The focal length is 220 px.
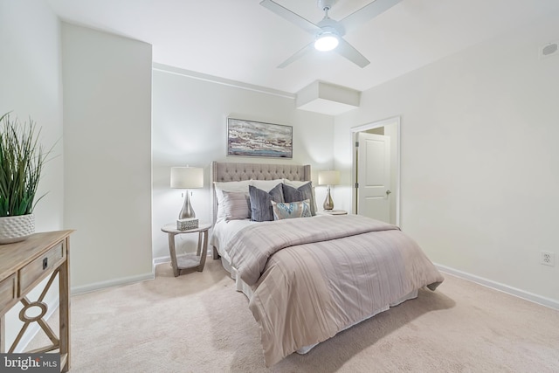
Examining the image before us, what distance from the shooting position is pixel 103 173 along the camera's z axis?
7.61 feet

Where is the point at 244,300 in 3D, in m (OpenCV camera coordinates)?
(-0.33, 1.09, 2.11)

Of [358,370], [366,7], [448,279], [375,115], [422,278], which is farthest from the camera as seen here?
[375,115]

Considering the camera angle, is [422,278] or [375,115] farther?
[375,115]

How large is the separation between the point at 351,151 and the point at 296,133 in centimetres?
108

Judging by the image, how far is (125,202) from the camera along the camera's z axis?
2416 mm

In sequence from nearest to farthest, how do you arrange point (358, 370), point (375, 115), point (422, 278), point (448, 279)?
point (358, 370) → point (422, 278) → point (448, 279) → point (375, 115)

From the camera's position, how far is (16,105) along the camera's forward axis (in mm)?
1509

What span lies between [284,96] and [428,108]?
221 centimetres

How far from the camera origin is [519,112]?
87.2 inches

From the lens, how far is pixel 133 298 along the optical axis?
2141mm

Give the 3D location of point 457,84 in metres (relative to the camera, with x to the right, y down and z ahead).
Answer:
(2.13, -1.23, 2.67)

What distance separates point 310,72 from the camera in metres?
3.22

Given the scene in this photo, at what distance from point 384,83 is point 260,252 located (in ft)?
11.0

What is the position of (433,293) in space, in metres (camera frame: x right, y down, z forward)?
(1.53, 1.07, 2.21)

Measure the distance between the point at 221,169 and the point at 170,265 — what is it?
4.81ft

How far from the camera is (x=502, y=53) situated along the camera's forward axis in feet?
7.61

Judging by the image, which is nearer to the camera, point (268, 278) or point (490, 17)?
point (268, 278)

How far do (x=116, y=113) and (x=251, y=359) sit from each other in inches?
103

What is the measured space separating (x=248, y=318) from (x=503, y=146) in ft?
9.98

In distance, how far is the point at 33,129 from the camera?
171cm

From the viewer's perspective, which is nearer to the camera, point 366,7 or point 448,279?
point 366,7

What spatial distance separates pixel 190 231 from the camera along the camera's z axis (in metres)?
2.61
